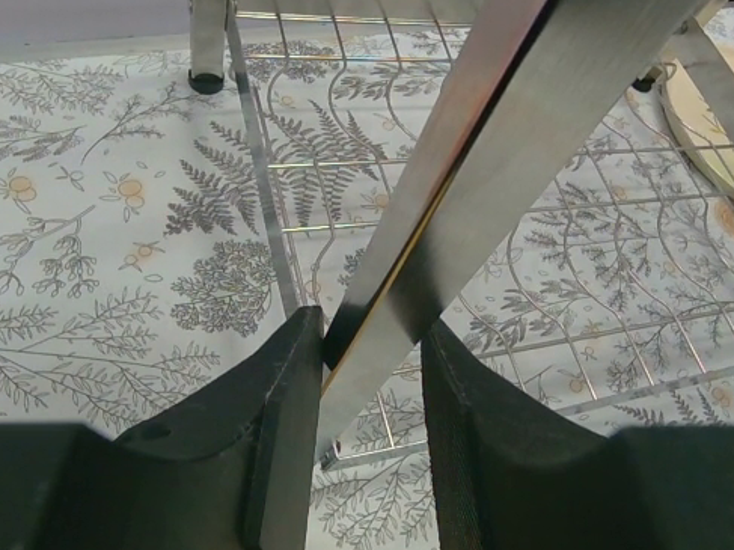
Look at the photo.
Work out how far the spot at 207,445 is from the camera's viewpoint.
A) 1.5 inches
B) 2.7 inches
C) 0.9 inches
B)
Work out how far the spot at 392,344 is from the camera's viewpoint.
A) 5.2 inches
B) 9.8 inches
A)
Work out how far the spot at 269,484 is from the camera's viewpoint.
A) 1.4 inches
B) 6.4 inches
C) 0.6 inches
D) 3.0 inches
D)
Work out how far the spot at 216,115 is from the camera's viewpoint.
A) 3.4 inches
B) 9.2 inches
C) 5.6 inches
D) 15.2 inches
D)
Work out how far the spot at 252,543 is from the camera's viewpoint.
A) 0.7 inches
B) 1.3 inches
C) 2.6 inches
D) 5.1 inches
C)
